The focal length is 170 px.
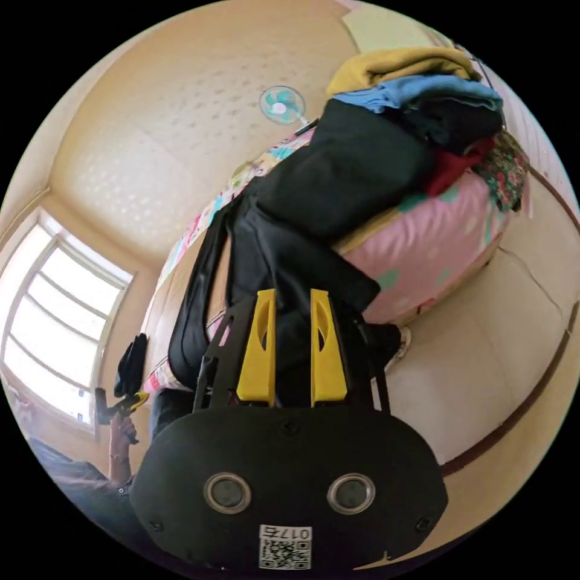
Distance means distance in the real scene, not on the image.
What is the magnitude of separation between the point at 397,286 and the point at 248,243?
374 mm

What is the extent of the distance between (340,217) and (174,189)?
1822 mm

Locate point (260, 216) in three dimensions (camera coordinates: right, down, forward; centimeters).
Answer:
(-5.9, -16.0, 31.4)

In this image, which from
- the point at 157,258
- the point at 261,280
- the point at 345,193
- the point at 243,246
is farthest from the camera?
the point at 157,258

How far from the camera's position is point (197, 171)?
1184 mm

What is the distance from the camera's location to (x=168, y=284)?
96.1 centimetres

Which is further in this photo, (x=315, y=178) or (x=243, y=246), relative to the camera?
(x=243, y=246)

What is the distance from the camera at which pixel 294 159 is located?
326 mm

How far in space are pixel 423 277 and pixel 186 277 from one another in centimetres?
89.0

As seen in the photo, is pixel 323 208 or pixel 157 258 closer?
pixel 323 208

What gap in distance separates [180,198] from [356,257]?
1.846 m

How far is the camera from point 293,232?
257 millimetres

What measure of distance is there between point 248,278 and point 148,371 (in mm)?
734

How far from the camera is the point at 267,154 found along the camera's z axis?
109.8 centimetres

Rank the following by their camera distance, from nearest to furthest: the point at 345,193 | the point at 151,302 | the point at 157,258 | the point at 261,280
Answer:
the point at 345,193
the point at 261,280
the point at 151,302
the point at 157,258

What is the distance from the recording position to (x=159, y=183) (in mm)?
1133

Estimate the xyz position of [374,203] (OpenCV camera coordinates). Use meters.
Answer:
(0.121, -0.132, 0.201)

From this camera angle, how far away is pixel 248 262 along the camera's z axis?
1.255 ft

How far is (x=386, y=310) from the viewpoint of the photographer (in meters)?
0.361

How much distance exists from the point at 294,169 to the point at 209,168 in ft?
4.838

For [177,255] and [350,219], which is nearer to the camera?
[350,219]

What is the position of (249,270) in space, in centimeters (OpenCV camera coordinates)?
(-8.7, -5.6, 36.3)

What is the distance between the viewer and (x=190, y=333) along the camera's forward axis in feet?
1.356
